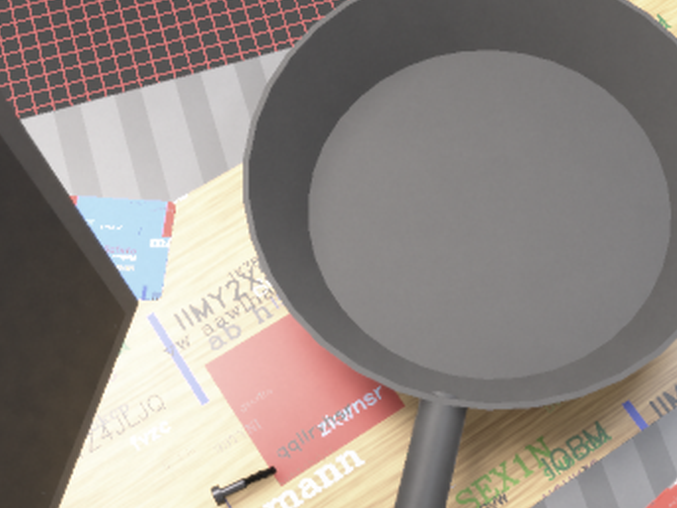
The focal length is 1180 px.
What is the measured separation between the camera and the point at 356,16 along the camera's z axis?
0.61 meters

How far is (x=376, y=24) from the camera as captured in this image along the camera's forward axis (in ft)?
2.03

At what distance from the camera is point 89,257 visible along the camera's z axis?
426mm

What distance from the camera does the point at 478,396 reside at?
530 millimetres

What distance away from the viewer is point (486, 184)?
607 mm
